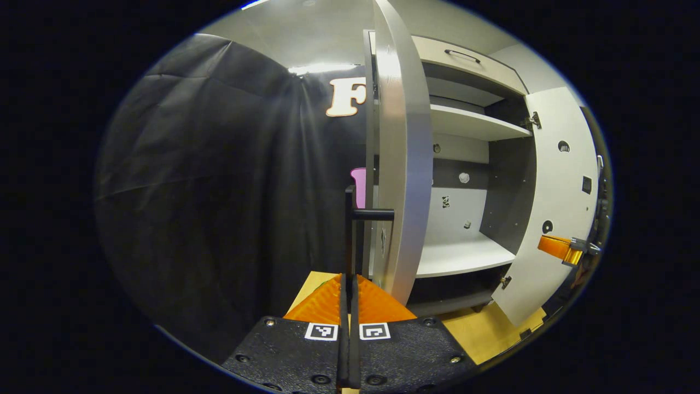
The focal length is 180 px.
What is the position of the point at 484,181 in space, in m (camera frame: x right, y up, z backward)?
(0.513, 0.074, -0.520)

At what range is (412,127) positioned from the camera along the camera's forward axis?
96 millimetres

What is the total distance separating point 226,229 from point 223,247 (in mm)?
87

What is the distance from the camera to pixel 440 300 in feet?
1.293

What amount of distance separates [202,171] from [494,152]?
1.033 m

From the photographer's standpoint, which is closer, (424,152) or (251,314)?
(424,152)

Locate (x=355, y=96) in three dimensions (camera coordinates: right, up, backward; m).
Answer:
(0.030, 0.624, -0.784)

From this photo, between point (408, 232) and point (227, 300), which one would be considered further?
point (227, 300)

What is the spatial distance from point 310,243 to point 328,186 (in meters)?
0.383

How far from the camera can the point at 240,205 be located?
63.0 cm

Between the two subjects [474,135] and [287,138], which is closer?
[474,135]

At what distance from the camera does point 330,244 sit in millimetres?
951

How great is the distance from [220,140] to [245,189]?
0.265 m

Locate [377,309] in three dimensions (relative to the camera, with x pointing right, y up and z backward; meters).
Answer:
(0.016, -0.076, -0.085)

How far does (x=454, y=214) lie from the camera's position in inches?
22.43

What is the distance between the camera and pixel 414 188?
0.340 ft

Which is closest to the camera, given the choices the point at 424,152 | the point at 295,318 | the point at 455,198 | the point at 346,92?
the point at 295,318

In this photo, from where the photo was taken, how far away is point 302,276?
36.17 inches

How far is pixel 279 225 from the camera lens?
0.847m

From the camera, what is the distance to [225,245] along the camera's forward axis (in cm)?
54.3

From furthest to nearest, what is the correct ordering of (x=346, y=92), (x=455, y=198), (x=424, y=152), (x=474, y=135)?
(x=346, y=92) > (x=455, y=198) > (x=474, y=135) > (x=424, y=152)

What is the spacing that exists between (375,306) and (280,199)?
2.775 feet

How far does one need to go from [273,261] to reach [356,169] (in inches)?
27.93
